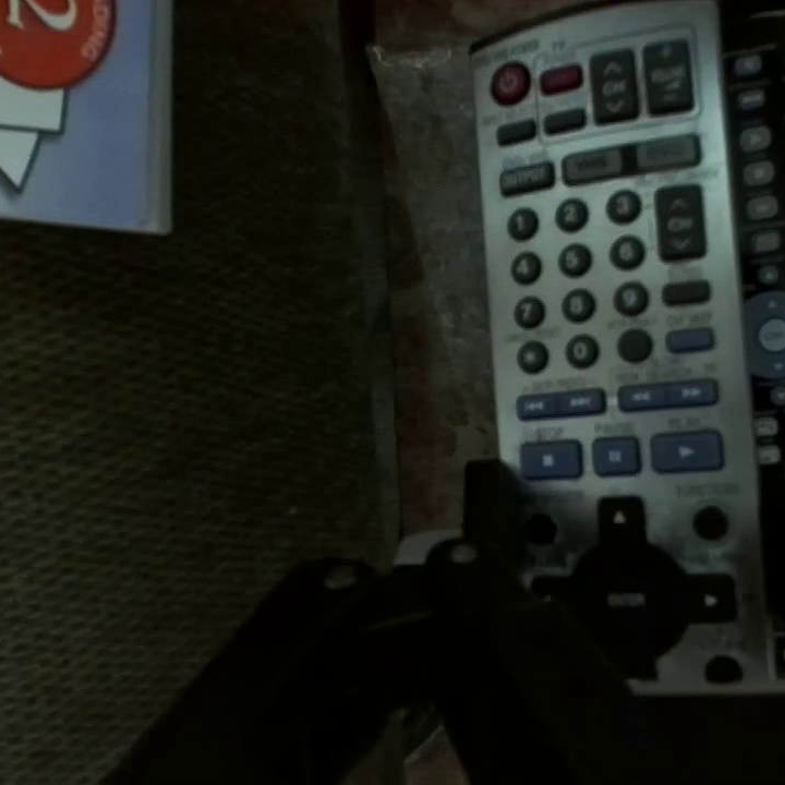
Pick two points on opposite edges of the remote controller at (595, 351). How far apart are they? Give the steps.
Physical size: about 4.8 cm
Edges: (492, 359), (744, 341)
Size in pixels = sqrt((744 - 492)^2 + (359 - 341)^2) = 253 px
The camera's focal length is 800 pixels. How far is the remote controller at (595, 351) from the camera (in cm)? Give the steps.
Depth = focal length * physical size / size in pixels = 800 * 4.8 / 253 = 15.2 cm
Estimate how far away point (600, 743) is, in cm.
7.6
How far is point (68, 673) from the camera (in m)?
0.166
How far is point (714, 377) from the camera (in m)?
0.149
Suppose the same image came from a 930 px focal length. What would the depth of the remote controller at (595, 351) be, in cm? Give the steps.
Depth = focal length * physical size / size in pixels = 930 * 4.8 / 253 = 17.6 cm
